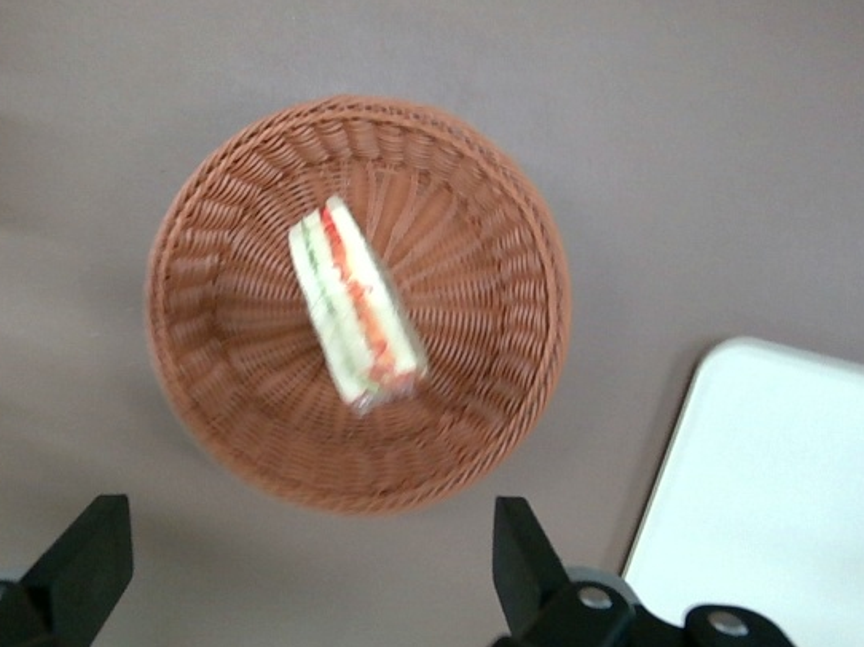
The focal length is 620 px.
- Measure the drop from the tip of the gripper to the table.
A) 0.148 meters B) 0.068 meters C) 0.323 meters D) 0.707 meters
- C
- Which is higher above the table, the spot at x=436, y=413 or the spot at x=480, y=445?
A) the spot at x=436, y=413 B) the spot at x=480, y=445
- B
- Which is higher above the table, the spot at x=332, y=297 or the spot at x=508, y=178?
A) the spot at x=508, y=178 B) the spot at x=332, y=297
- B
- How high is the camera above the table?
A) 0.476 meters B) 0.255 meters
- A
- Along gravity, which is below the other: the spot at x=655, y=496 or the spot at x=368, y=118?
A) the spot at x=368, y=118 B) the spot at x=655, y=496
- B
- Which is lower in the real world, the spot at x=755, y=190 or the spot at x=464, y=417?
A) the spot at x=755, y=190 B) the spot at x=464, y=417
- A
